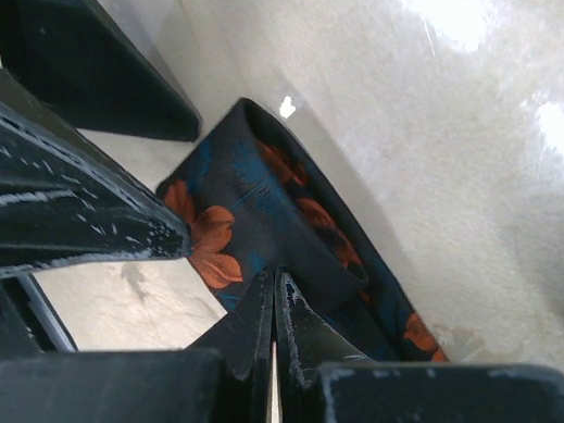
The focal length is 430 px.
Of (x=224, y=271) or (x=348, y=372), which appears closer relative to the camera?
(x=348, y=372)

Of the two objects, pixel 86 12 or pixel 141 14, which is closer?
pixel 86 12

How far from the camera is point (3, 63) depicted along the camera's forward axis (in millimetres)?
165

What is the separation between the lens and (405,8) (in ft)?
0.502

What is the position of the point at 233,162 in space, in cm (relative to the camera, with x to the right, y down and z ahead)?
(-1.7, -1.7, 14.8)

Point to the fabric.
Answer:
(249,195)

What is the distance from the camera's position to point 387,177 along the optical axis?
16.3 centimetres

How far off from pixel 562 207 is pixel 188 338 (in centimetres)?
17.3

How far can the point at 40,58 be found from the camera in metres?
0.165

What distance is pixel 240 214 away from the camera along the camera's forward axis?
0.146m

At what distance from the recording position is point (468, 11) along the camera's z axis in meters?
0.145

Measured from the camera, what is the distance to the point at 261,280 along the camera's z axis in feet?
0.447

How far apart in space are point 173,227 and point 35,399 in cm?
9.8

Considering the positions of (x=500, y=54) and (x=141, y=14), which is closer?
(x=500, y=54)

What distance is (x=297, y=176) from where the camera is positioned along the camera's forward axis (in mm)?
169

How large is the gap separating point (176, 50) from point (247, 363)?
164mm

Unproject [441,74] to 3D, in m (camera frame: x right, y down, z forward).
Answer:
(0.056, -0.048, 0.151)

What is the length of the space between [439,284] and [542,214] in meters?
0.042
